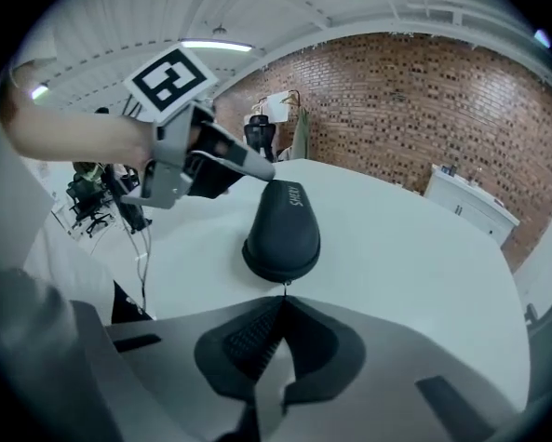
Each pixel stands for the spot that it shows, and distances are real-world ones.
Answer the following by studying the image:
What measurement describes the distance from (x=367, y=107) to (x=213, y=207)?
216.2cm

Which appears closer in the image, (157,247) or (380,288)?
(380,288)

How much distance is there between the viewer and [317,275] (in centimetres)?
13.6

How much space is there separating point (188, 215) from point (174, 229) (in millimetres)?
44

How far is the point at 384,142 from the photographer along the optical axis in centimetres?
134.8

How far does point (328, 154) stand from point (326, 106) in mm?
749

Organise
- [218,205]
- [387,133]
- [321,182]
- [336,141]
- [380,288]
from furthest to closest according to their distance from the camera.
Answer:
1. [336,141]
2. [387,133]
3. [321,182]
4. [218,205]
5. [380,288]

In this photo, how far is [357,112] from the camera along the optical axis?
1429mm

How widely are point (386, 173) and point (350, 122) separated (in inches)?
33.42

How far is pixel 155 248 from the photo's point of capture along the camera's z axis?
180 millimetres

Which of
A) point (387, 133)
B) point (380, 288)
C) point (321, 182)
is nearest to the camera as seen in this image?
point (380, 288)

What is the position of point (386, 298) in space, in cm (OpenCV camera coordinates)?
(11.0, 7.6, 10.5)

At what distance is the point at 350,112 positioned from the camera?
1501 mm

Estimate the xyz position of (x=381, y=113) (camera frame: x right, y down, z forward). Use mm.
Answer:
(1244, -1329, 1216)

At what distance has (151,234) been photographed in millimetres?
208

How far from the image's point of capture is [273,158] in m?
2.229

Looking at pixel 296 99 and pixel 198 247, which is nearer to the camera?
pixel 198 247

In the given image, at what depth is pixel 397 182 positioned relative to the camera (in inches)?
55.62

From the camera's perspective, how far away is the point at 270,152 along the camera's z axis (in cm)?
216.2

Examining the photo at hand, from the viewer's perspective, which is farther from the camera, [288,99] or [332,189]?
[288,99]

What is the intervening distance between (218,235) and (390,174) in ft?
6.794

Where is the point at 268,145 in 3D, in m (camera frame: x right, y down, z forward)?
(-0.124, -1.192, 2.093)

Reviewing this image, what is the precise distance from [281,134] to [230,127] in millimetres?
2535
